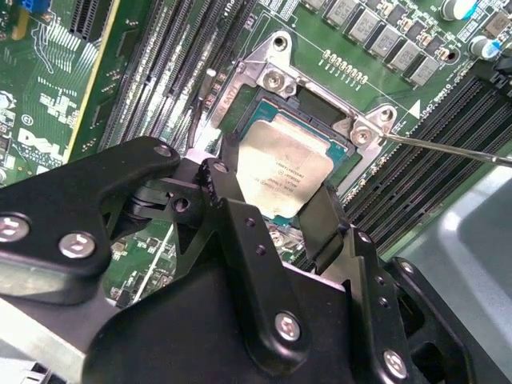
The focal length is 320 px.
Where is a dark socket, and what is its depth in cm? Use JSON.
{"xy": [320, 109], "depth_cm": 13.9}
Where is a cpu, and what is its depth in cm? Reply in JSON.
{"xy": [285, 169], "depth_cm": 14.6}
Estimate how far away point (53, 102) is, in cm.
14.3
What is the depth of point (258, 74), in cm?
13.2
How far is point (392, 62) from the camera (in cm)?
12.5
